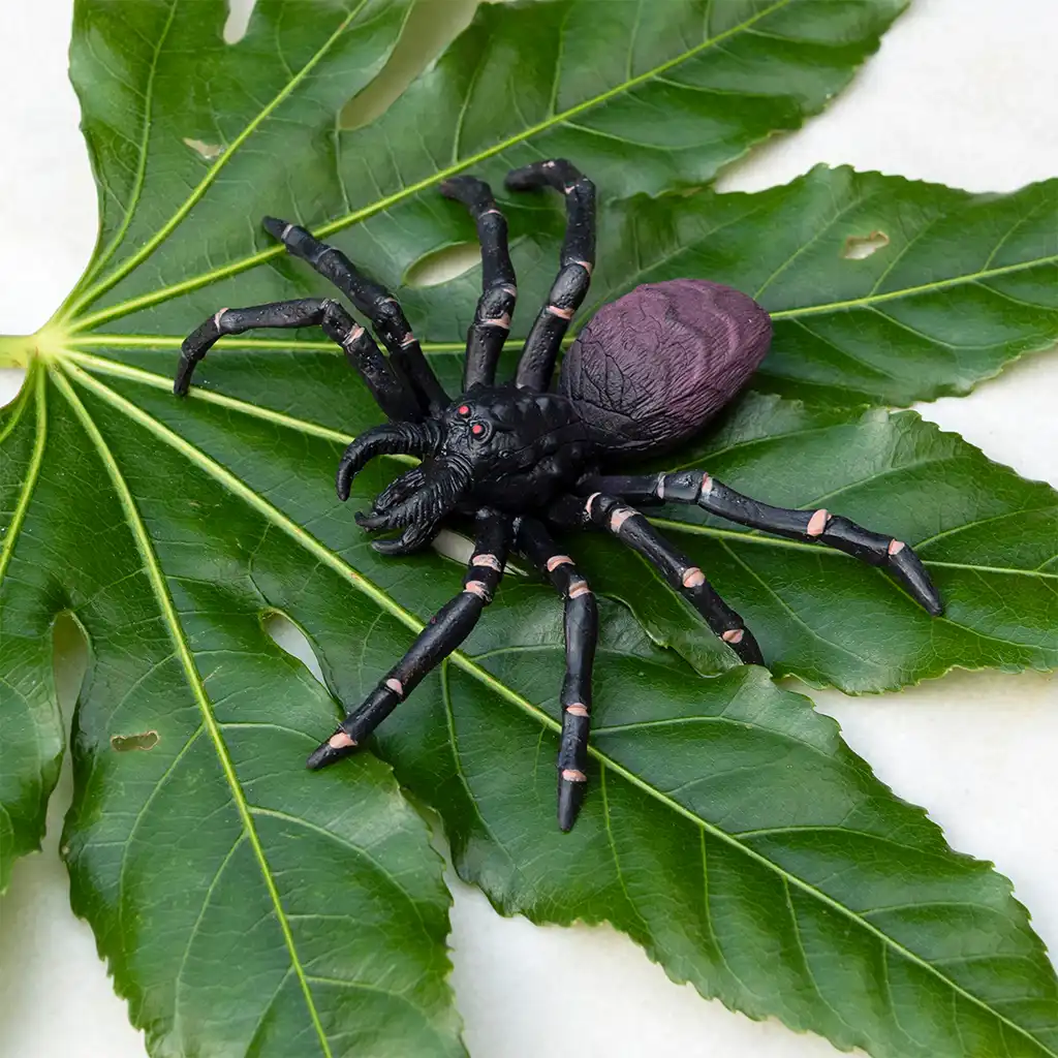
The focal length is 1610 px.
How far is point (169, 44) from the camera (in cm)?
25.8
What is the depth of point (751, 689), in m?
0.23
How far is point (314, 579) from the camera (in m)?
0.24
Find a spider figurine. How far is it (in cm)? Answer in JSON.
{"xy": [549, 439], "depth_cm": 24.1}
